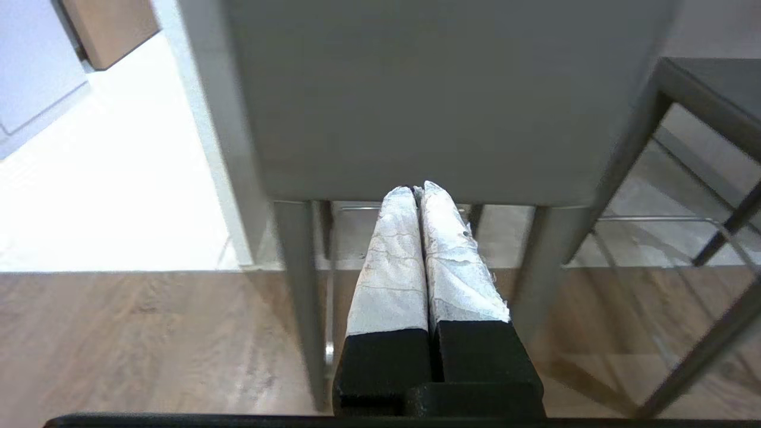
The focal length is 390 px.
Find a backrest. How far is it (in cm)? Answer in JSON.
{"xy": [464, 94], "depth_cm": 34.5}
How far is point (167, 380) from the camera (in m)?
0.822
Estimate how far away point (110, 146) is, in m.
1.482
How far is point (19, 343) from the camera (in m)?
0.878
